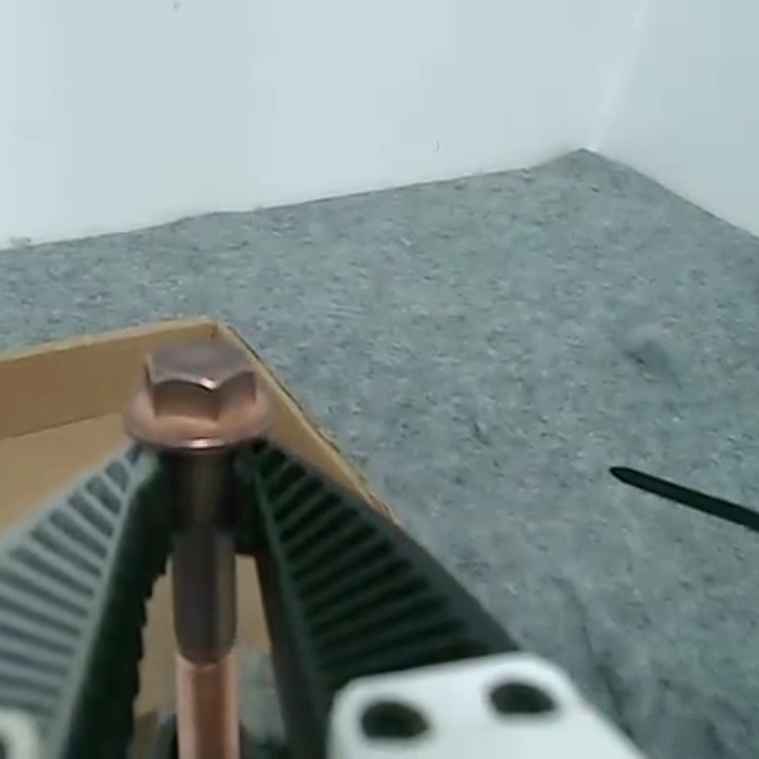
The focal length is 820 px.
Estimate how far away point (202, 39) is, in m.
0.523
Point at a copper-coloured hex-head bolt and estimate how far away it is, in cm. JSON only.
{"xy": [198, 403], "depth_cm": 11.2}
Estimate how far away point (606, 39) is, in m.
0.707
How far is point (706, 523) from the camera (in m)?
0.317
